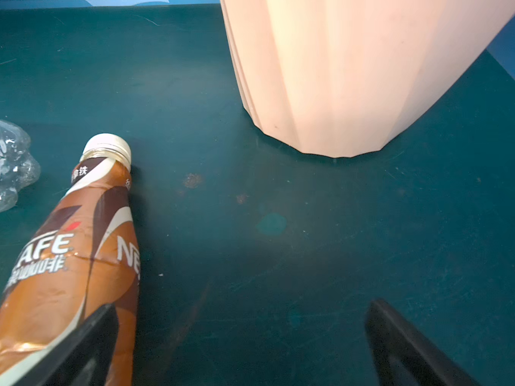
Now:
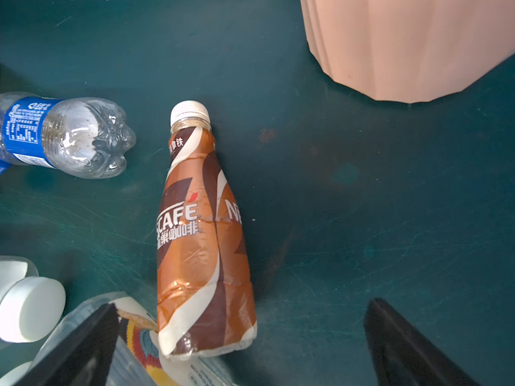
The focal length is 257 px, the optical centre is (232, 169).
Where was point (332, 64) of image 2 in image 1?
[259, 114]
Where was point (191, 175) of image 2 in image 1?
[81, 203]
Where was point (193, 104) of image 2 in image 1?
[114, 138]
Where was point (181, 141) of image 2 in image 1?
[85, 170]
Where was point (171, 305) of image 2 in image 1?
out of view
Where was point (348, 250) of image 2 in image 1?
[271, 315]
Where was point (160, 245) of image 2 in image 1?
[5, 290]
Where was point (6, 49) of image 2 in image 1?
out of view
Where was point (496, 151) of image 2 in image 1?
[417, 208]
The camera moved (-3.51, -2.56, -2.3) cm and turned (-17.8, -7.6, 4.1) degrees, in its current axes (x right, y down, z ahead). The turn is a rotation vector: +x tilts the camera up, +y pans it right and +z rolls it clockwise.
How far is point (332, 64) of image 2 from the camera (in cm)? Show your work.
Match in image 1: (259, 114)
Lens distortion: small, but non-square pixels can throw off triangulation
Depth by eye: about 19.9 cm
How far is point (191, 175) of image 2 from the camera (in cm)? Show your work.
Match in image 1: (81, 203)
Lens distortion: small
With the camera's turn undone = (81, 203) rotated by (17.8, 7.6, -4.1) degrees = (124, 132)
Disparity in x = 124 - 191 = -67 px
Pixels from centre = 124 - 232 = -108 px
Depth = (focal length * move right - pixels from centre * move ahead) / disparity = (257 * (-3.51) - (-108) * (-2.3)) / (-67) = (-902.07 - 248.4) / (-67) = -1150.47 / (-67) = 17.2 cm
